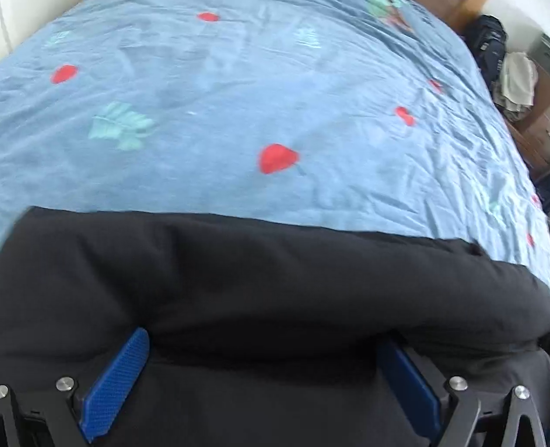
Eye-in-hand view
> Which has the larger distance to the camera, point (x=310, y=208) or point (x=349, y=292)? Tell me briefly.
Farther: point (x=310, y=208)
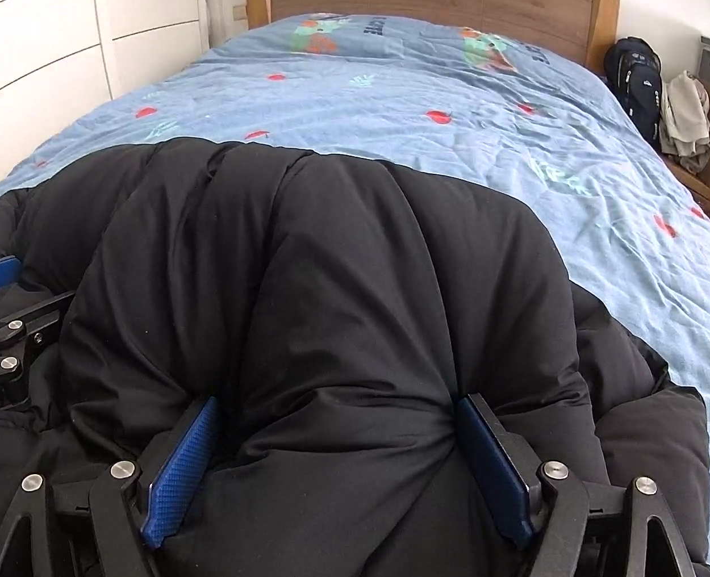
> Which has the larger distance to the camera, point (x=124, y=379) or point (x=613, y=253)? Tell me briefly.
Farther: point (x=613, y=253)
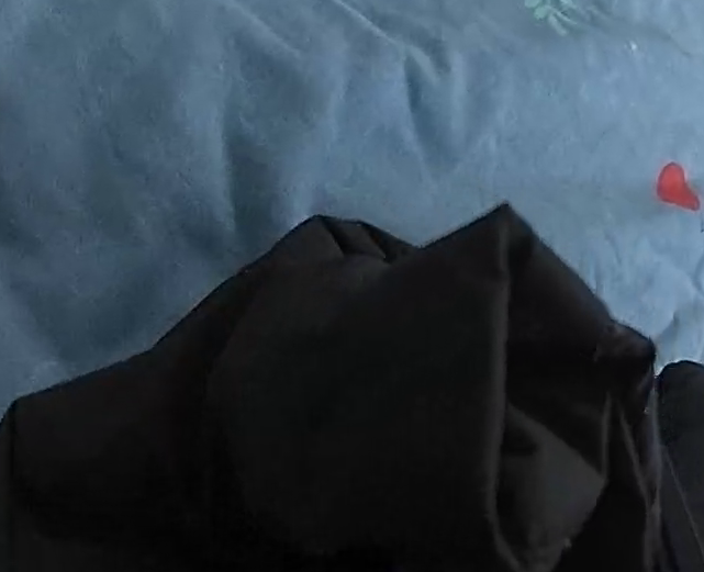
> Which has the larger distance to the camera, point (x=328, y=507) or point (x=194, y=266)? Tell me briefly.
Farther: point (x=194, y=266)
